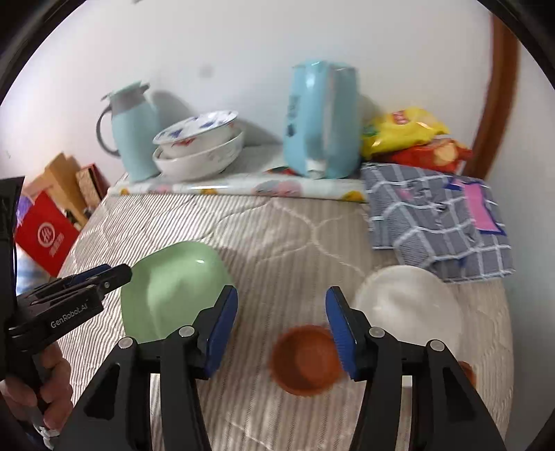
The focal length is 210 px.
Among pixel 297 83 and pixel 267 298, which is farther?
pixel 297 83

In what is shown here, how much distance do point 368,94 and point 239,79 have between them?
28.1 cm

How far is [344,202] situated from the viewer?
33.7 centimetres

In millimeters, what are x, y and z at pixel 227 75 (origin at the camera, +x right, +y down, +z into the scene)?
(-120, -352, 360)

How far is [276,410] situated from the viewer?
0.165m

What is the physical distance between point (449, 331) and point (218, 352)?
216 millimetres

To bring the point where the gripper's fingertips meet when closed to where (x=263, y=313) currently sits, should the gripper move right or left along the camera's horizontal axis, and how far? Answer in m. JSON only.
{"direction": "left", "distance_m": 0.022}

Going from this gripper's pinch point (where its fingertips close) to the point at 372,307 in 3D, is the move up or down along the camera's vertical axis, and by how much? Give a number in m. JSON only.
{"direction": "down", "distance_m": 0.036}

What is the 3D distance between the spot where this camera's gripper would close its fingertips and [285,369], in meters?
0.107

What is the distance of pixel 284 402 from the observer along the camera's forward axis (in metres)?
0.170

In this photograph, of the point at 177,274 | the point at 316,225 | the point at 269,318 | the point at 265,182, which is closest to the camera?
the point at 269,318

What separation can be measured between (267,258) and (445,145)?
350 mm

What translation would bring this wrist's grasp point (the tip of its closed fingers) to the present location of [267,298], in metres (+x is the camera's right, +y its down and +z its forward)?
(-0.018, 0.037, 0.118)

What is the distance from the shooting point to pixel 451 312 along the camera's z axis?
0.521 ft

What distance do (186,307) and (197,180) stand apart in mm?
243

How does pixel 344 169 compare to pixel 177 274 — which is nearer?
pixel 177 274

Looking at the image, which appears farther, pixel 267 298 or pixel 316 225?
pixel 316 225

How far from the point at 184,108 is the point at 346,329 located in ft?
1.848

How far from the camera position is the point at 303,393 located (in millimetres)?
153

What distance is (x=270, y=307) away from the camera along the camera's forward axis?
240 millimetres

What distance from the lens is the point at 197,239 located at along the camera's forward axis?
312 mm

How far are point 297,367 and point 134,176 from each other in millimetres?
526

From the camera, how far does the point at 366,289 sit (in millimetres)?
185

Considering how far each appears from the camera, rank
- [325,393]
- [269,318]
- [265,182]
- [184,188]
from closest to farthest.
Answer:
1. [325,393]
2. [269,318]
3. [265,182]
4. [184,188]

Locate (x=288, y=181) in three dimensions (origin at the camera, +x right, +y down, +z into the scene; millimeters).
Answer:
(11, -88, 335)

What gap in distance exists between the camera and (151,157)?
0.408m

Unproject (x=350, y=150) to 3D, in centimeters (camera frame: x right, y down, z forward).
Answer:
(11.5, -14.5, 32.5)
